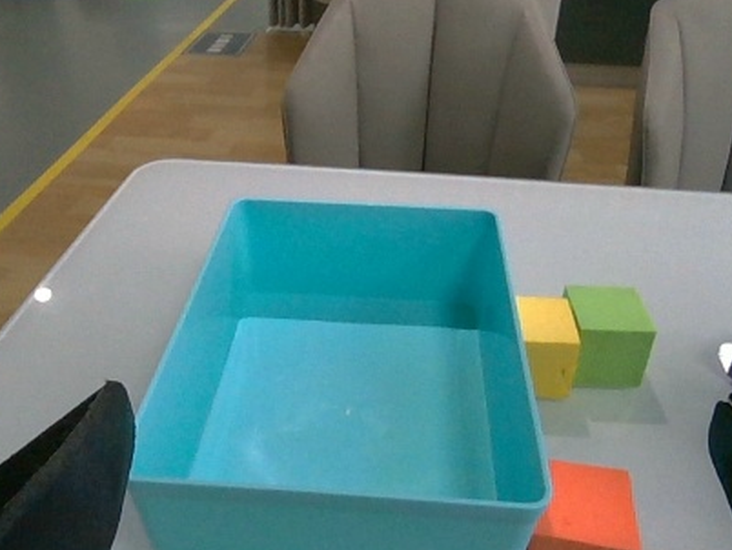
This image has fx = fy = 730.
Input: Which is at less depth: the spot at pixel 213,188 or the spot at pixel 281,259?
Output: It's the spot at pixel 281,259.
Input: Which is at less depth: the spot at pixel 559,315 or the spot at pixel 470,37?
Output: It's the spot at pixel 559,315.
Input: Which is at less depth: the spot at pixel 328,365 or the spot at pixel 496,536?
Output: It's the spot at pixel 496,536.
